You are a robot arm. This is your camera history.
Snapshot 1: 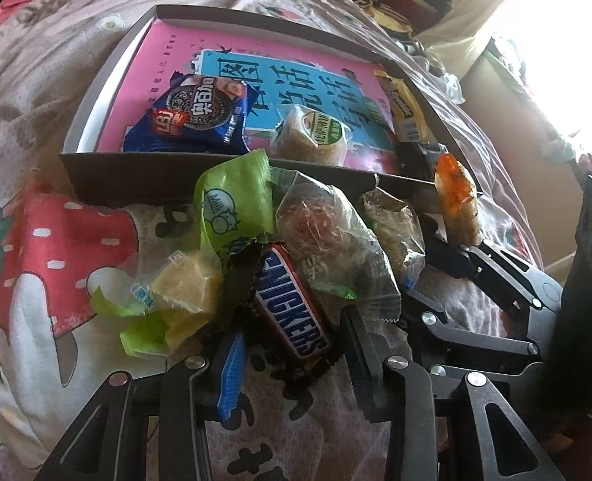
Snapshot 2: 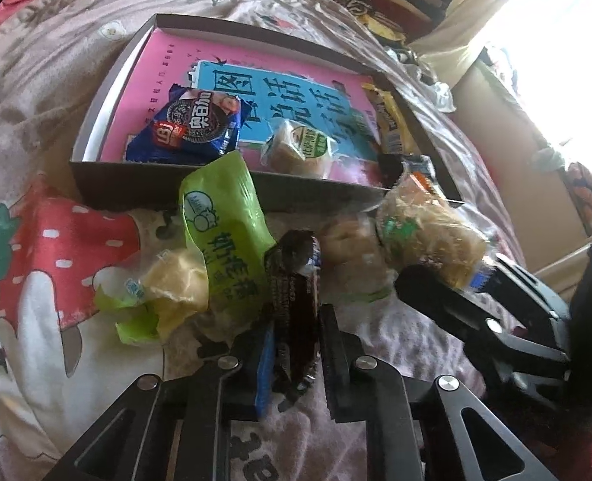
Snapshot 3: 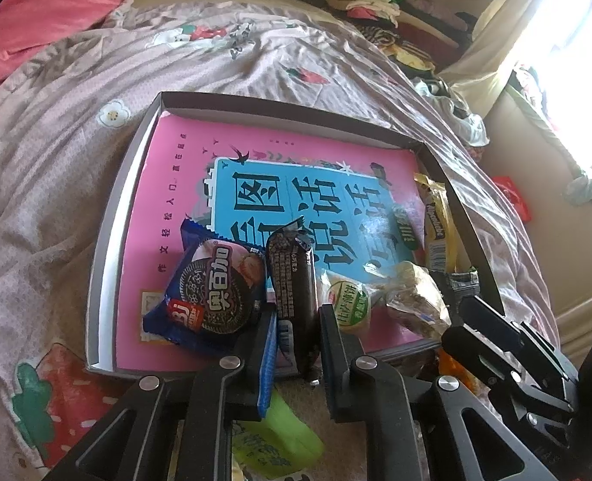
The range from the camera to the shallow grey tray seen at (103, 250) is 0.119m.
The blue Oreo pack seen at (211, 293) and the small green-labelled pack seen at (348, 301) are 0.074m apart.
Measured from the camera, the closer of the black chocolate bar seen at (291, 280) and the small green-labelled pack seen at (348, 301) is the black chocolate bar.
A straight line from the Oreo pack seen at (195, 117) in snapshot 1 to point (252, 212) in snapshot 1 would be 0.064m long.
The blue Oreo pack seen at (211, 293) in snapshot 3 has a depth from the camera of 0.128m.
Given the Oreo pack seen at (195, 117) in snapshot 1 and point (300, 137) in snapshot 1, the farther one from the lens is point (300, 137) in snapshot 1.
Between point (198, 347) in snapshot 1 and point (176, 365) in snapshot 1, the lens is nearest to point (176, 365) in snapshot 1.
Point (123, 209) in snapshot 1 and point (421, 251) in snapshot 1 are 0.143m apart.
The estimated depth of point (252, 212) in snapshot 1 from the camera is 0.103m.
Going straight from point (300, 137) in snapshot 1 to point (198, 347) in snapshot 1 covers 0.118m.
